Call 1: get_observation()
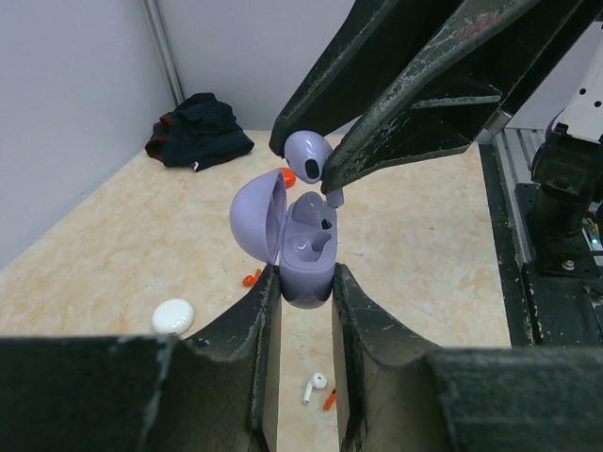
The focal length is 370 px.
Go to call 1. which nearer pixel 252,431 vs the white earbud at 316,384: pixel 252,431
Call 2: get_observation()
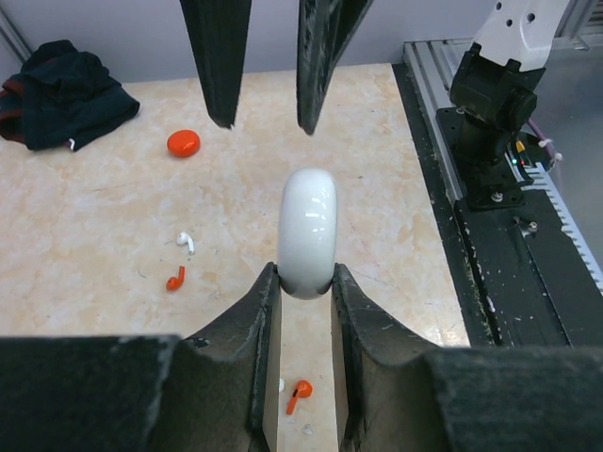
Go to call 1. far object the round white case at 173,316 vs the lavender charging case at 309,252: the round white case
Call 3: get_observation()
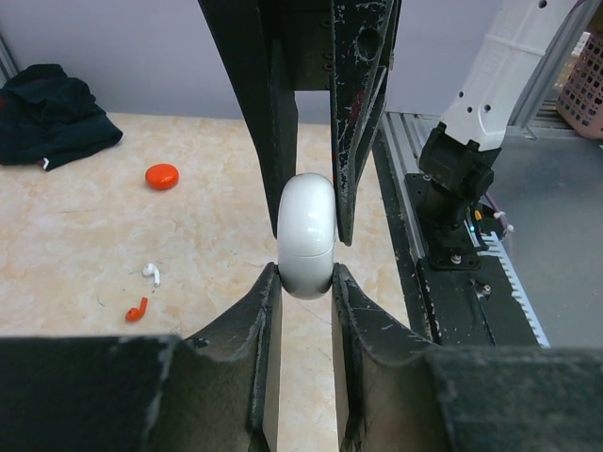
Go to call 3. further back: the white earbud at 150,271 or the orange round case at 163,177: the orange round case
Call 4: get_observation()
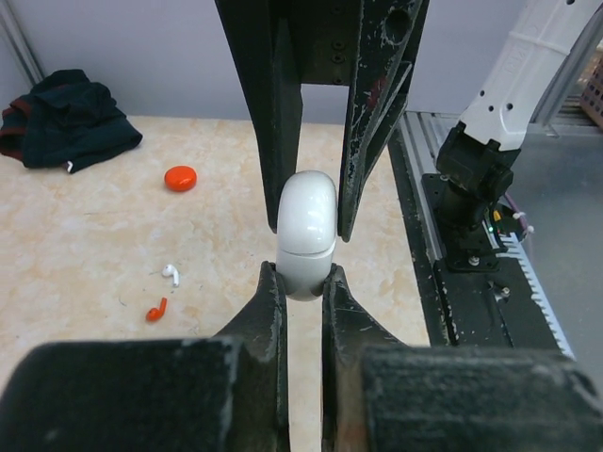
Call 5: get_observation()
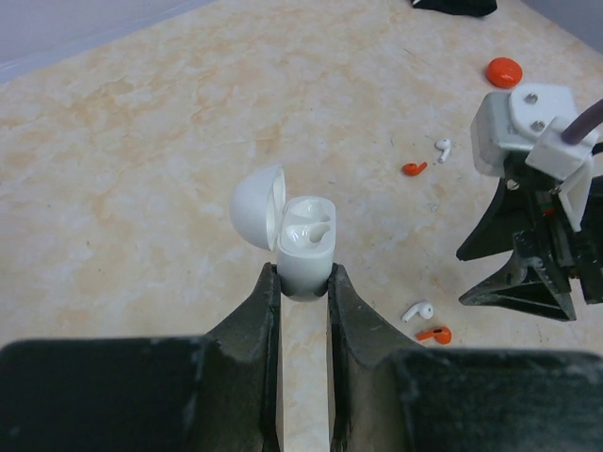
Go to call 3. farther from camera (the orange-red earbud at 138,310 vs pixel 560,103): pixel 560,103
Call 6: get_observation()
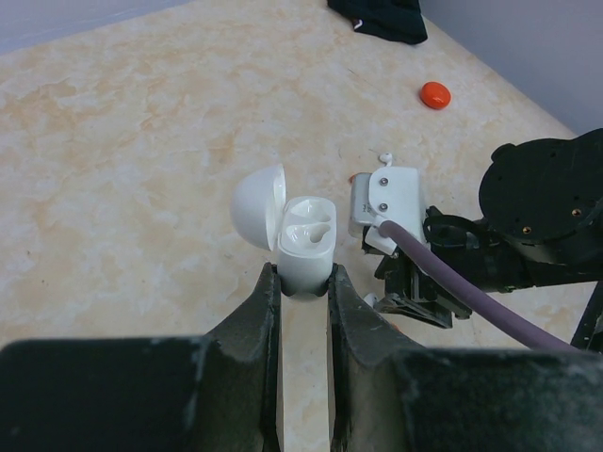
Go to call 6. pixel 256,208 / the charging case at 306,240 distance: 0.020 m
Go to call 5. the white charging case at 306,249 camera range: 0.123 m
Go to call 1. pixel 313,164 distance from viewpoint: 0.103 m
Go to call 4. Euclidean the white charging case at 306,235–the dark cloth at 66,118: 0.660 m
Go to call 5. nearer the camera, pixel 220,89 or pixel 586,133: pixel 586,133
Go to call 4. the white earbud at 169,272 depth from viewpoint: 0.458 m
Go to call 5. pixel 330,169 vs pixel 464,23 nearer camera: pixel 330,169
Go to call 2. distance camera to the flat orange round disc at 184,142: 0.548 m
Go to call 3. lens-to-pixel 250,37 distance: 0.118 m
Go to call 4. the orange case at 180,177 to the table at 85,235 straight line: 0.155 m
